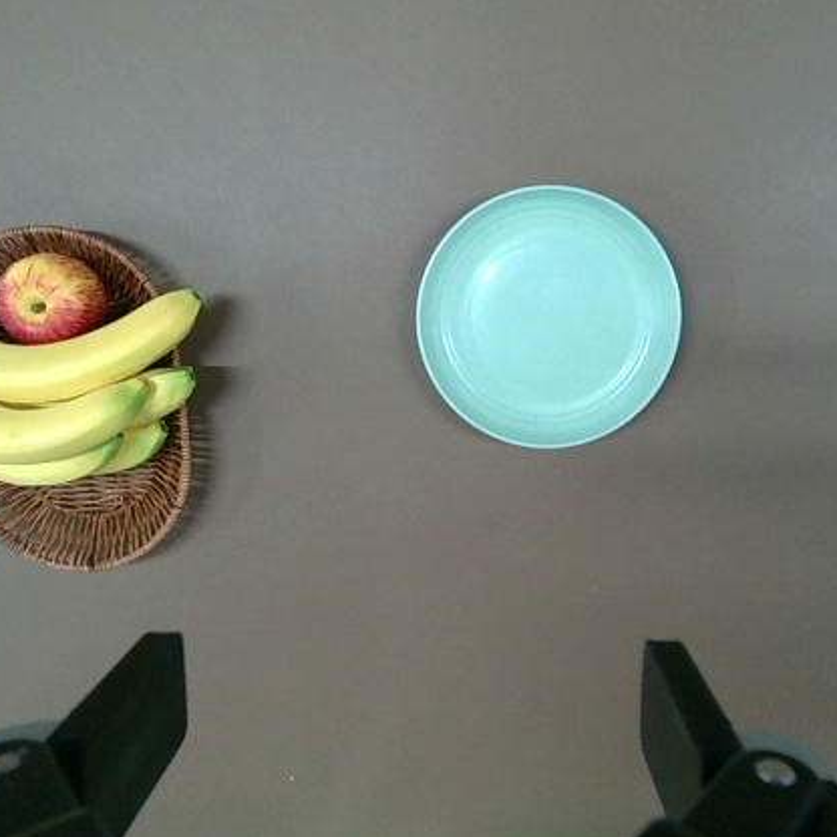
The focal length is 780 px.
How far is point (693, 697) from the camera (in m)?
0.124
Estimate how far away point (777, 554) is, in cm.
63.1
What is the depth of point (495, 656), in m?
0.664
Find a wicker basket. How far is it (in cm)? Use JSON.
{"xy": [91, 522], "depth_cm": 65.9}
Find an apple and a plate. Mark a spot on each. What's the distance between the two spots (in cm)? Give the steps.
Apple: pixel (47, 298), depth: about 56.5 cm
Plate: pixel (548, 300), depth: about 60.8 cm
Offset in the image plane: about 36.9 cm
Depth offset = 60.8 - 56.5 = 4.3 cm
Distance = sqrt(offset in the image plane^2 + depth offset^2) = sqrt(36.9^2 + 4.3^2) = 37.1 cm
